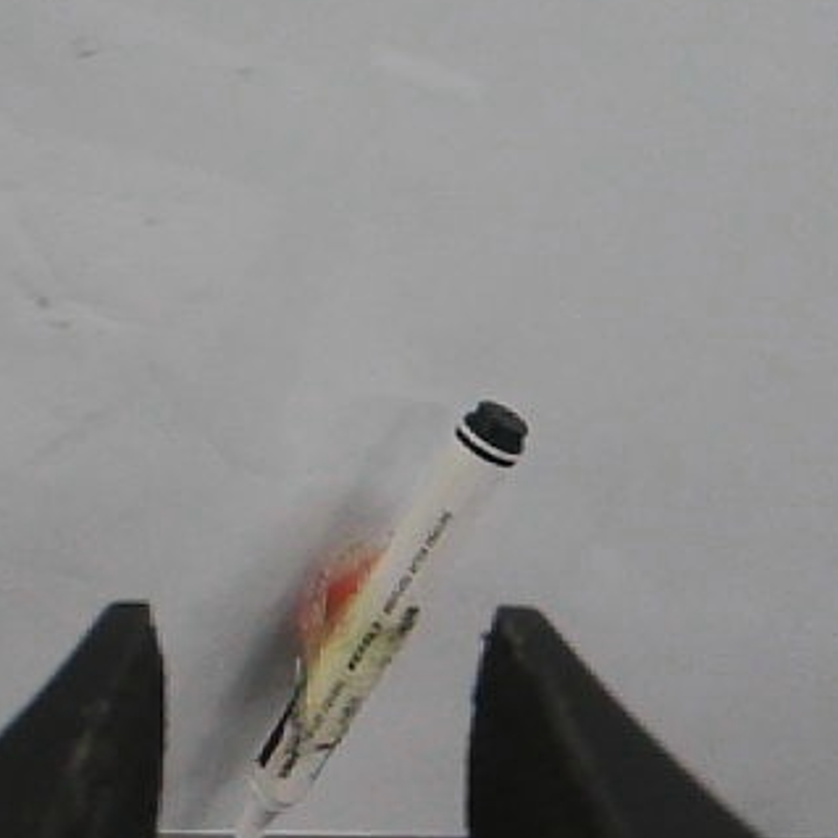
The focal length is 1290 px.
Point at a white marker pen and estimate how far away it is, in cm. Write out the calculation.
Location: (366, 631)
Edge pixels: (328, 607), (397, 650)
Span in pixels = √((397 − 328)² + (650 − 607)²) = 81 px
Actual span ≈ 1.9 cm
Distance from the camera = focal length × actual span / span in pixels = 1290 × 1.9 / 81 = 30.3 cm
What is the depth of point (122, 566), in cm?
29.6
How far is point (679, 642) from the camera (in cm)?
37.5
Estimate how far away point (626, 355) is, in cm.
31.5
